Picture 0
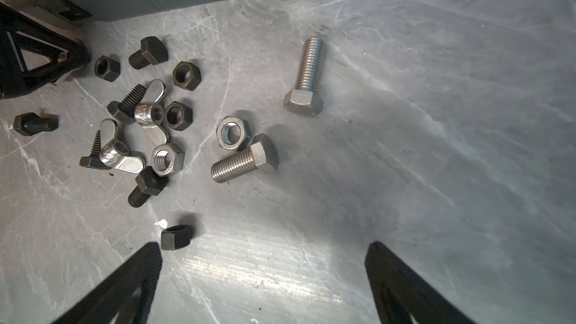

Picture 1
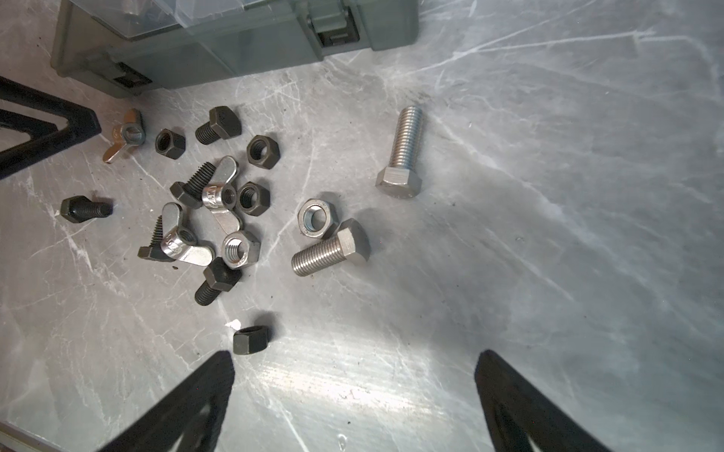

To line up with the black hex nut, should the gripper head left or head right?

left

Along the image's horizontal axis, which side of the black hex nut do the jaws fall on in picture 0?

right

